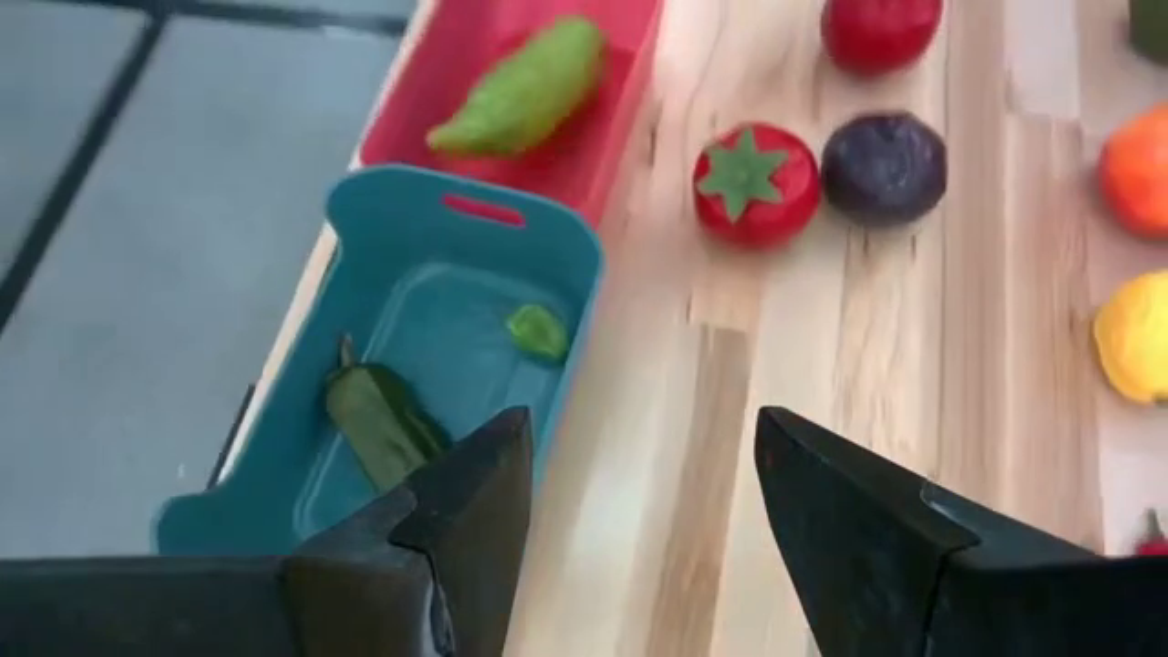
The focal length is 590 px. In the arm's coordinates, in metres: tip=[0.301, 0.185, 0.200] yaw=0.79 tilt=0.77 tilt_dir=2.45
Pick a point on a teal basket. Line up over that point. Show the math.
Teal basket: pixel (457, 201)
Going straight down, the gripper lands at: (648, 537)
Error right in the picture ≈ -0.089 m
Error up in the picture ≈ 0.154 m
Picture right, in the arm's axes = (cos(yaw), sin(yaw)) = (cos(0.79), sin(0.79)) = (0.704, 0.710)
Picture up, in the arm's axes = (-sin(yaw), cos(yaw)) = (-0.710, 0.704)
Move = error right · picture right + error up · picture up = -0.089 · (0.704, 0.710) + 0.154 · (-0.710, 0.704) = (-0.172, 0.045) m
New position = tip + move = (0.301, 0.185) + (-0.172, 0.045) = (0.129, 0.230) m
Length of the move = √((-0.172)² + 0.045²) = 0.178 m
Lined up before moving (within 0.02 m)? 0.178 ≥ 0.02, so no
